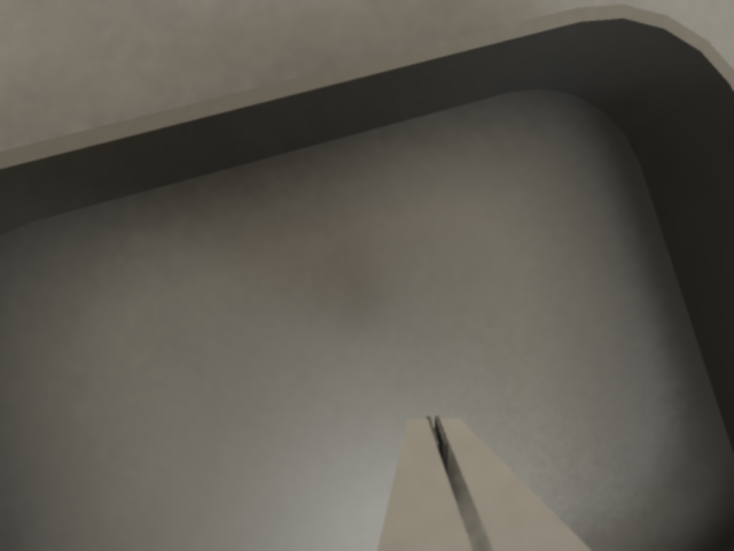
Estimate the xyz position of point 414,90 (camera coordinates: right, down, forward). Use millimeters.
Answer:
(17, -65, 157)

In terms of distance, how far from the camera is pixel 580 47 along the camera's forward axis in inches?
6.39

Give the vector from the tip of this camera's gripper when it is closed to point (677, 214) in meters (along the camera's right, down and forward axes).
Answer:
(0.112, -0.071, 0.068)

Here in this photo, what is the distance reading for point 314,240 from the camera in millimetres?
180

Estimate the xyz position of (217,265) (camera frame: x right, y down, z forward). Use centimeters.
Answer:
(-5.8, -0.4, 17.5)

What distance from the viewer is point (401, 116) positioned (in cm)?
18.1

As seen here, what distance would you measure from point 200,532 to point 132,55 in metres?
0.18

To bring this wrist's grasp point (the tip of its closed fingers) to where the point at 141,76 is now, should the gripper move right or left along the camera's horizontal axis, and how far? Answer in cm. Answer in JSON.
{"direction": "left", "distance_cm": 10.6}

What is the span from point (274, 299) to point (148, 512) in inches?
3.59

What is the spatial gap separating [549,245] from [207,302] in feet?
0.47

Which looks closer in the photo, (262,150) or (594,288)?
(262,150)

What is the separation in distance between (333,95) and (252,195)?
56 millimetres

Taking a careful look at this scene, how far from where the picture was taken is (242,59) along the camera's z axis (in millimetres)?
183

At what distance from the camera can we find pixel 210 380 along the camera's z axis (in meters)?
0.17

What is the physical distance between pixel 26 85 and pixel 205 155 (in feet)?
0.27

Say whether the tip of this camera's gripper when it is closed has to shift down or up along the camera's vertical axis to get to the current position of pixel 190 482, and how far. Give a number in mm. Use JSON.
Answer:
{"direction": "down", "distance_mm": 33}

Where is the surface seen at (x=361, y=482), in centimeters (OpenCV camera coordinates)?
(-0.2, 8.2, 17.8)

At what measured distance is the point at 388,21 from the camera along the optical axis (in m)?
0.19

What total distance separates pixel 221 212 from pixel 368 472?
117 millimetres

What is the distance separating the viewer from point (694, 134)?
0.556 ft

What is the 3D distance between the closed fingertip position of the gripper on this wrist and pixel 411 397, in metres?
0.06

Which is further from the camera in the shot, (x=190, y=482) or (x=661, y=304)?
(x=661, y=304)

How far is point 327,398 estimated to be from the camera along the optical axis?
0.18 meters

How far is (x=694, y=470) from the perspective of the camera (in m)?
0.20
